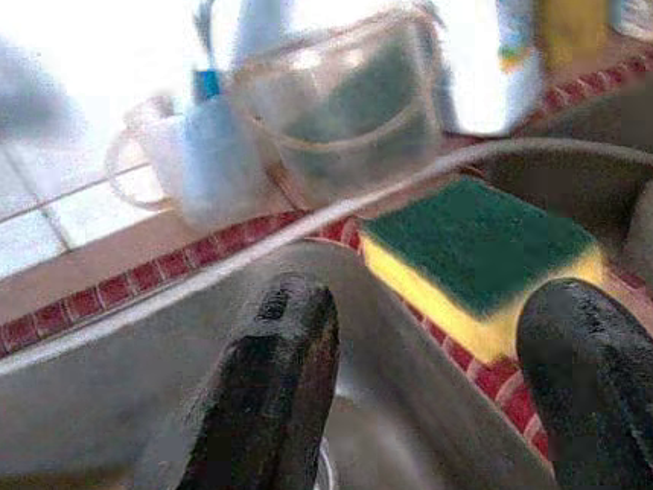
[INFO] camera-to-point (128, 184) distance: 17.0 inches.
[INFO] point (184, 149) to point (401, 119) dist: 5.1 inches.
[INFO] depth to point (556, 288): 3.8 inches.
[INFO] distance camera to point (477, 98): 15.3 inches.
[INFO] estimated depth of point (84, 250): 17.1 inches.
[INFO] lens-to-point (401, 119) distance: 13.8 inches.
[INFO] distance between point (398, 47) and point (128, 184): 8.1 inches.
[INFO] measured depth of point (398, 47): 13.7 inches.
